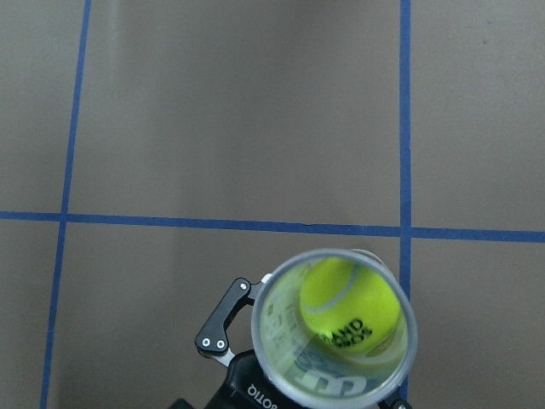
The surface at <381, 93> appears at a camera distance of 401 millimetres.
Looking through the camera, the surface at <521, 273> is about 350 millimetres away.
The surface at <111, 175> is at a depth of 475 millimetres.
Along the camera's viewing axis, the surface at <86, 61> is 505 millimetres out.
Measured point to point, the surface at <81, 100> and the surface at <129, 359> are 323 millimetres apart.
